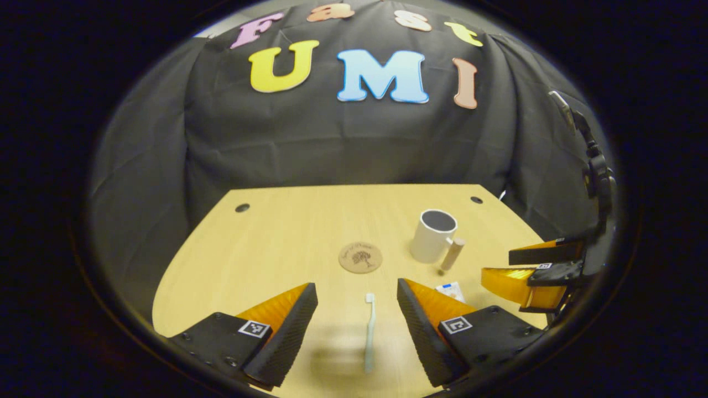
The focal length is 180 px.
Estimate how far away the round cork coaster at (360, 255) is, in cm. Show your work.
Real span: about 9.5 cm
Opposite edges: (338, 257), (381, 257)
Apparent span = 381 - 338 = 43 px
Distance from the camera = focal length * real span / apparent span = 180 * 9.5 / 43 = 39.8 cm
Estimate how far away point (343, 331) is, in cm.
21.5
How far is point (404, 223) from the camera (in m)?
0.50
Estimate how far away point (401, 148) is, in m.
0.77
